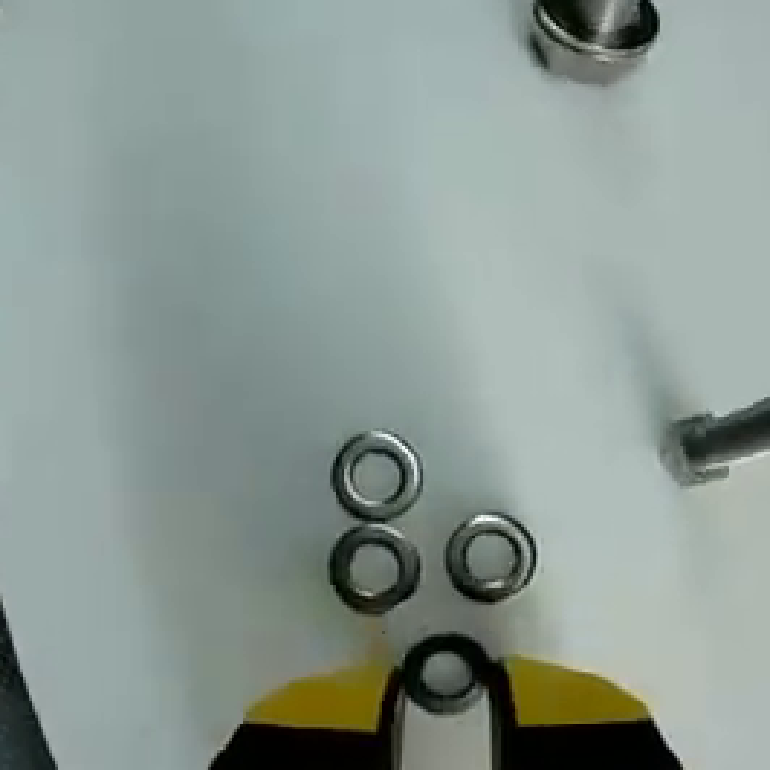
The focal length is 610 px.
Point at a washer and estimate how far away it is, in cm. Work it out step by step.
Position in the image: (371, 444)
Edge pixels: (345, 507), (406, 445)
Size in the image = sqrt((406 - 345)^2 + (507 - 445)^2) = 87 px
Real size: about 1.9 cm
Distance = focal length * real size / size in the image = 610 * 1.9 / 87 = 13.3 cm
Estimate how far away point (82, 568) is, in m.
0.13
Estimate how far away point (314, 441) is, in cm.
13.4
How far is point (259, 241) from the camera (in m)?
0.14
